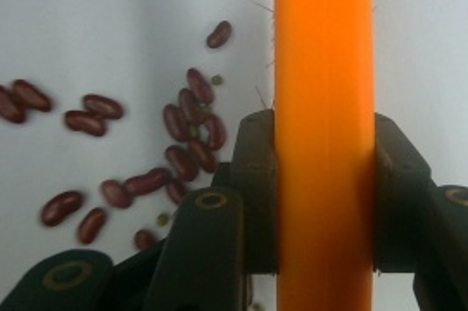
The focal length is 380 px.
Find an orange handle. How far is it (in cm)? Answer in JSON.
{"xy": [325, 130], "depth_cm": 6.9}
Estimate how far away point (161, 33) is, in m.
0.156
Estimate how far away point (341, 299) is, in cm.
7.2
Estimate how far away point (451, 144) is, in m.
0.217
